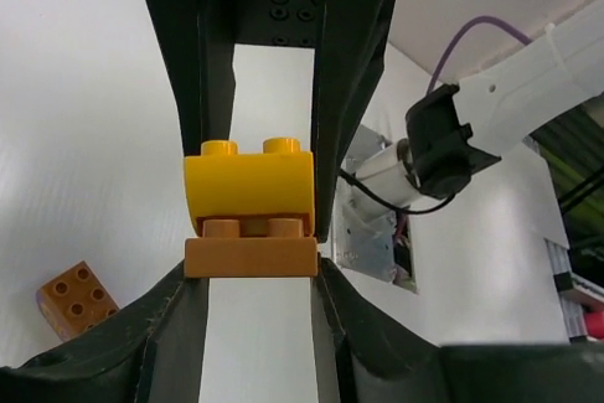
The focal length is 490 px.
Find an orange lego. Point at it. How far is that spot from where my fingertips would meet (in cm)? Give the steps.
Where the fingertips would meet: pixel (259, 269), depth ~ 14.9 cm
Orange lego: pixel (73, 301), depth ~ 29.6 cm
Ahead = object depth - fingertip depth = 29.6 - 14.9 = 14.7 cm
Right of the fingertips ~ -12.0 cm
Down from the fingertips ~ 3.8 cm
Total distance = sqrt(ahead**2 + right**2 + down**2) = sqrt(14.7**2 + (-12.0)**2 + 3.8**2) = 19.4 cm
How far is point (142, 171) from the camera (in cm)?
39.1
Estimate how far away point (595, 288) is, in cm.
83.7
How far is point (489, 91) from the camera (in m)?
0.404
